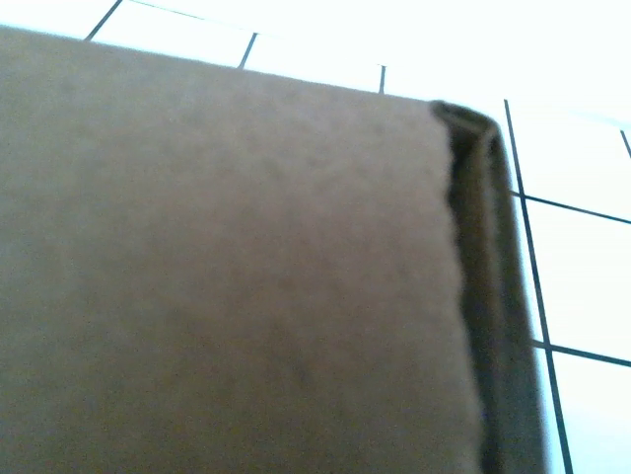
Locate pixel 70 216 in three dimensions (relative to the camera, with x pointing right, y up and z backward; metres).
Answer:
(-0.114, 0.011, -0.180)

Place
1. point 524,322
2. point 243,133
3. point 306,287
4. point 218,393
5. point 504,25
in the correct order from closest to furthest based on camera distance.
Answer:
point 218,393 → point 306,287 → point 524,322 → point 243,133 → point 504,25

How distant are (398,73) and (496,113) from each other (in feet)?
0.261

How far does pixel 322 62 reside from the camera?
0.936 feet

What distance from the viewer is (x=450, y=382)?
0.167m

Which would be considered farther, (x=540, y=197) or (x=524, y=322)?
(x=540, y=197)

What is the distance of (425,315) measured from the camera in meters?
0.179

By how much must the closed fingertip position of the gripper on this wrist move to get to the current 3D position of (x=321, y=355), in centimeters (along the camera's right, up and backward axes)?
(0.1, -1.3, -6.7)

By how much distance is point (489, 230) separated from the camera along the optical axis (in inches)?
8.77

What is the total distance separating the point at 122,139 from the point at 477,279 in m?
0.206

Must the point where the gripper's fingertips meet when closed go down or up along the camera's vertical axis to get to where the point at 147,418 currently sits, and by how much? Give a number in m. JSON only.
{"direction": "down", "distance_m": 0.029}

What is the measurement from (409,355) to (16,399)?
150 millimetres

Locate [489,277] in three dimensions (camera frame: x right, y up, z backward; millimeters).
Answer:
(92, -19, -204)

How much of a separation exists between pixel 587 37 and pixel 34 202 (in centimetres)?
38.2

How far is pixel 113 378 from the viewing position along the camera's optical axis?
0.470ft

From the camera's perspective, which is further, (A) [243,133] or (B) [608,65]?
(B) [608,65]

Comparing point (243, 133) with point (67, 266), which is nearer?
point (67, 266)

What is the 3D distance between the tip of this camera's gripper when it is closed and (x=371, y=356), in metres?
0.075

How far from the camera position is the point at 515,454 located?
0.166 meters

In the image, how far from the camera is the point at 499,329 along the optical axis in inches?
7.47

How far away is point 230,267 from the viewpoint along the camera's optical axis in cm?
17.5

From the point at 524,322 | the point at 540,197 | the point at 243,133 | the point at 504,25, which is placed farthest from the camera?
the point at 504,25

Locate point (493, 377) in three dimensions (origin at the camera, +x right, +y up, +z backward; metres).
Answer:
(0.081, -0.062, -0.176)

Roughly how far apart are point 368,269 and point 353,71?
17.0cm

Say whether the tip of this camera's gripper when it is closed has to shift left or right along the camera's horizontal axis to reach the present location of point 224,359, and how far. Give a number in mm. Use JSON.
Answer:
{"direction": "left", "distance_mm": 38}

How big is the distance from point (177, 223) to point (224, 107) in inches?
3.67

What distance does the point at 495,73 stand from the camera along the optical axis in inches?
12.45
